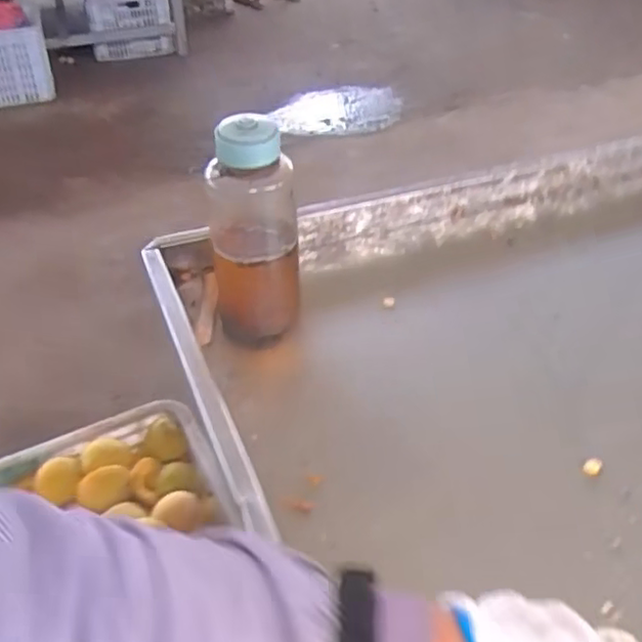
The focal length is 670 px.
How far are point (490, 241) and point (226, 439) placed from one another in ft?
1.71

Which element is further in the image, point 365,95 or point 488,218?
point 365,95

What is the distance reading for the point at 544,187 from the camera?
39.12 inches

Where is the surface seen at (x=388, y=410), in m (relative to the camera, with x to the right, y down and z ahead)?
(0.069, 0.091, 0.691)

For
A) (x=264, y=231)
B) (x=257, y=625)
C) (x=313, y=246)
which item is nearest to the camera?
(x=257, y=625)

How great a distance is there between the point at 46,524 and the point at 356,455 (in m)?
0.38

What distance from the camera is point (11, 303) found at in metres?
1.60

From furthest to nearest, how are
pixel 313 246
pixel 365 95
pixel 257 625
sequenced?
pixel 365 95 > pixel 313 246 > pixel 257 625

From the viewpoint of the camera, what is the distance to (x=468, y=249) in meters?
0.93

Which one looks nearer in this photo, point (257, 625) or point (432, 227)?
point (257, 625)

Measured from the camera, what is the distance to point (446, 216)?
3.158 ft

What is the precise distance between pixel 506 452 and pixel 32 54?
2441 mm

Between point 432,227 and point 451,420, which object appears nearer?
point 451,420

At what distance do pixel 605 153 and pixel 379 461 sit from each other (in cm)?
65.8

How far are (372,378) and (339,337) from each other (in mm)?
71

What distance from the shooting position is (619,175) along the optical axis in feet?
3.38

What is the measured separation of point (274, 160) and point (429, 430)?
305mm

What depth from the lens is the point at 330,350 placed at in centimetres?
75.4

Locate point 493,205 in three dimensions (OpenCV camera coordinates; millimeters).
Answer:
(253, -171, 989)

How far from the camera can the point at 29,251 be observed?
5.749 ft

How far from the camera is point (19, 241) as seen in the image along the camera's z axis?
1784 mm

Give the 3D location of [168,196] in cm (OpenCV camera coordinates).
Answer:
(-42.5, -34.8, 183.4)

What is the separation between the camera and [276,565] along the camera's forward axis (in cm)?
32.5
